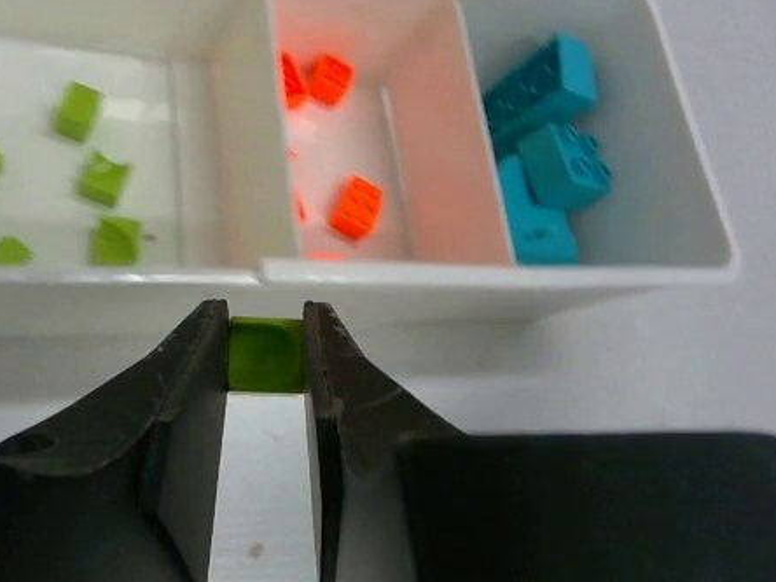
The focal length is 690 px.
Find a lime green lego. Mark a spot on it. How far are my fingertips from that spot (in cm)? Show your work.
Where the fingertips would meet: at (276, 316), depth ~ 14.9 cm
Lime green lego: at (266, 346), depth ~ 14.2 cm
Forward = object depth - fingertip depth = 14.2 - 14.9 = -0.7 cm
Right of the fingertips ~ -0.2 cm
Down from the fingertips ~ 0.5 cm
Distance = sqrt(forward**2 + right**2 + down**2) = sqrt((-0.7)**2 + (-0.2)**2 + 0.5**2) = 0.9 cm
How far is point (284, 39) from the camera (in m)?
0.301
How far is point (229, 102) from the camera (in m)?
0.284
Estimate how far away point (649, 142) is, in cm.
29.4
